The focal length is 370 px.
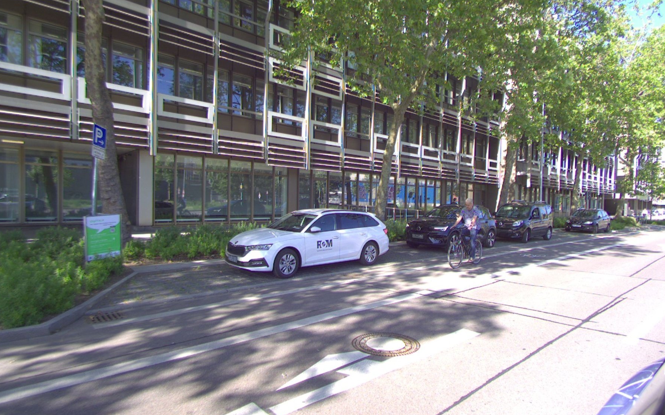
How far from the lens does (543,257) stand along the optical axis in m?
11.5

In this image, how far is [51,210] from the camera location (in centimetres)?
1559

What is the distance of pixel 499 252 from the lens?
12.6 meters

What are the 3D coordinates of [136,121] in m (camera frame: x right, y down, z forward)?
(-7.34, -3.09, 13.77)

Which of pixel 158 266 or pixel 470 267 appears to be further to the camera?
pixel 470 267

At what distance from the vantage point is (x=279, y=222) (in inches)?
380

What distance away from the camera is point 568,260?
426 inches

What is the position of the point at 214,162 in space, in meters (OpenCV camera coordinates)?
(-5.66, -2.09, 17.69)

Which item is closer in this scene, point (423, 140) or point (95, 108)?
point (95, 108)

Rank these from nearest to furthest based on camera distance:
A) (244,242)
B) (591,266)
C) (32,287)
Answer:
(32,287), (244,242), (591,266)

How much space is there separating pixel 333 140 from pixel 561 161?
28.4 m

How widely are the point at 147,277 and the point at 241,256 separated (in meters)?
1.97

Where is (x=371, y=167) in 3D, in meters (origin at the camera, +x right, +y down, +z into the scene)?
(2.37, -2.32, 22.33)

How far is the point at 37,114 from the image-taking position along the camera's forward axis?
11937mm

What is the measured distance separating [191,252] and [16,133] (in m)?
8.30

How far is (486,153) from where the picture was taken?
114 ft

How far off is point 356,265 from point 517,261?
476 centimetres

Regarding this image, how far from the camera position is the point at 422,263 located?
33.7ft

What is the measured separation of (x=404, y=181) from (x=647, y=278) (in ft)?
72.5

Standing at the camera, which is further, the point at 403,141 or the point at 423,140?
the point at 423,140

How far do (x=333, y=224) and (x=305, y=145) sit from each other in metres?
10.3

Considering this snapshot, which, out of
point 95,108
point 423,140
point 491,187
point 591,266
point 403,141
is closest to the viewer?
point 95,108

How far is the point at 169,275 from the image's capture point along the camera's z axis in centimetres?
793
